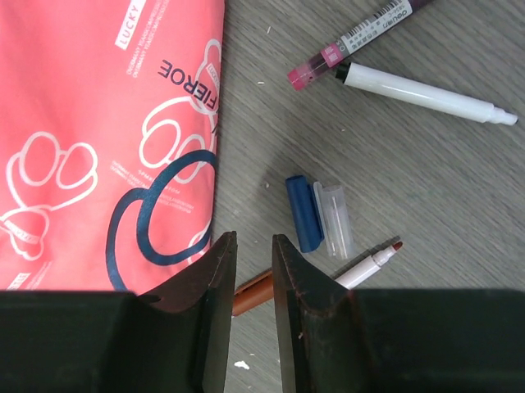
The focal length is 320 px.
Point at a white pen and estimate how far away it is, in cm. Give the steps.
Position in the image: (359, 77)
Edge pixels: (337, 70), (516, 121)
Apparent size = sqrt((516 - 337)^2 + (121 - 70)^2) = 186 px
Actual size: about 8.3 cm
Distance from the camera = focal length * actual size / apparent size = 320 * 8.3 / 186 = 14.3 cm
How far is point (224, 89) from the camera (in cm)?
16.8
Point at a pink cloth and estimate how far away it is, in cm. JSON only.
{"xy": [110, 82], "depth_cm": 14.7}
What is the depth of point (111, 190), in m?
0.164
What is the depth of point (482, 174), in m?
0.158
